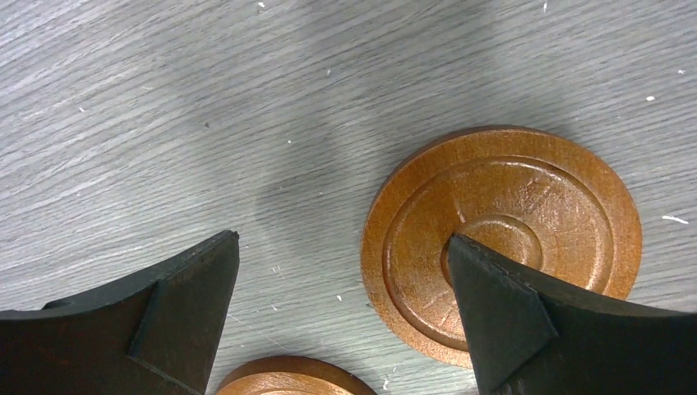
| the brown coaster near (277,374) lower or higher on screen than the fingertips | lower |
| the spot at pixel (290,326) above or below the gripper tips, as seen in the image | below |
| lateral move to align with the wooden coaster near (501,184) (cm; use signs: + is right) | +6 |
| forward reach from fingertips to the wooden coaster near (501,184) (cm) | 1 |
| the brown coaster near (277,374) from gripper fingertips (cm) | 9 |
